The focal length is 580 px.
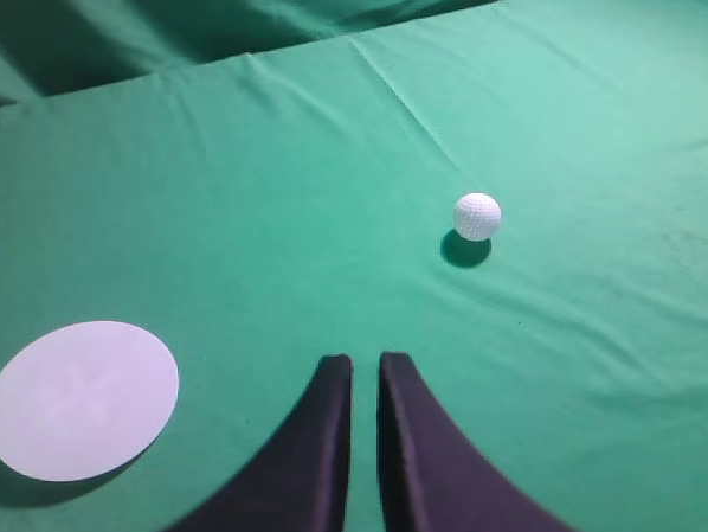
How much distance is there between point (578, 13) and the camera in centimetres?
74.5

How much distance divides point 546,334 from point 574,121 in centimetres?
27.4

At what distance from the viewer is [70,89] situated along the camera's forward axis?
2.186ft

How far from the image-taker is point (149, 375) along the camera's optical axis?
1.340 ft

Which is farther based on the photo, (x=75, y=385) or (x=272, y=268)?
(x=272, y=268)

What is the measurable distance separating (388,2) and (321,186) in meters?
0.35

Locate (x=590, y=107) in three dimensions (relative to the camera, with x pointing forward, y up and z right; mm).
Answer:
(614, 168, 250)

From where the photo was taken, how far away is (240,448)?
1.238 feet

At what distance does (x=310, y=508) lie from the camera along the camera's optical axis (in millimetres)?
69

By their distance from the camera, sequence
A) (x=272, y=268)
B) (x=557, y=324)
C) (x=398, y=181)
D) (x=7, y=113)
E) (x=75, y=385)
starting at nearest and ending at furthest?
(x=75, y=385)
(x=557, y=324)
(x=272, y=268)
(x=398, y=181)
(x=7, y=113)

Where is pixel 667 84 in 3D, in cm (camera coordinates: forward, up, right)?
(63.7, 19.9, 34.4)

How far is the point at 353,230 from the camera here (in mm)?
502

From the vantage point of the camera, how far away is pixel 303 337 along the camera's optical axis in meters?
0.43

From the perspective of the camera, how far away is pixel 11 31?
0.60 meters

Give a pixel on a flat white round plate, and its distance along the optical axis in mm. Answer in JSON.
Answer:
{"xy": [81, 398], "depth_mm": 394}

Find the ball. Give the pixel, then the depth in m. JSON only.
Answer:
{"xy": [476, 216], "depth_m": 0.464}

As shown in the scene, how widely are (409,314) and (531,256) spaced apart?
11.9 cm

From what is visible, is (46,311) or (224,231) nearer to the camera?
(46,311)

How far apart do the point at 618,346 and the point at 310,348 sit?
221mm
